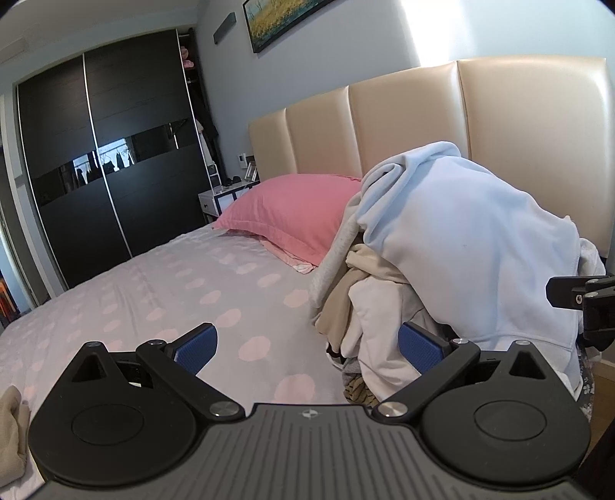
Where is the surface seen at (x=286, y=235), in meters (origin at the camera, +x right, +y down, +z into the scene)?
(-0.070, -0.066, 0.945)

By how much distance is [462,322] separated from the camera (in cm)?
26.4

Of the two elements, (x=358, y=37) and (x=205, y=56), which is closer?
(x=358, y=37)

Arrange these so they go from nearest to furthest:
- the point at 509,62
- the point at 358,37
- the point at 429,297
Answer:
the point at 429,297 < the point at 509,62 < the point at 358,37

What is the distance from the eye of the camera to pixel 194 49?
206.6 centimetres

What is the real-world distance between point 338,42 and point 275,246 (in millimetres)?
928

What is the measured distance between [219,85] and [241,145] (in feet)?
1.994

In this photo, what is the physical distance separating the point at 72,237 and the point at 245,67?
6.573 ft

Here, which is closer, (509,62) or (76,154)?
(509,62)

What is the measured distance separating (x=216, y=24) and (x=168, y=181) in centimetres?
145.1

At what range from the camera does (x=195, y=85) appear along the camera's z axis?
2.204 metres

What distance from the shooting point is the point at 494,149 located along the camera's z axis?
63.9 cm

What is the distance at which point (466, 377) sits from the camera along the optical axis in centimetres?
7.9

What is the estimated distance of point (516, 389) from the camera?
0.056 metres

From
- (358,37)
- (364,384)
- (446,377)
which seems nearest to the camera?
(446,377)

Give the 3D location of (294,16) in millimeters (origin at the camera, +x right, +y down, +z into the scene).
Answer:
(-67, -1185, 1053)

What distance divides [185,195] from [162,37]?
162.4cm

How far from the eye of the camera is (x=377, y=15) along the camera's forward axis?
0.780 metres

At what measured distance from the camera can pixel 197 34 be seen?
1959 millimetres

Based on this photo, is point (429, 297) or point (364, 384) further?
point (364, 384)

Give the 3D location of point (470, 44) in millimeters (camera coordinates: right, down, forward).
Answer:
(503, -649, 592)

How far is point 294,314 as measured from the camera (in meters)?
0.625

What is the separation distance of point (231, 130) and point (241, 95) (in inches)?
17.19
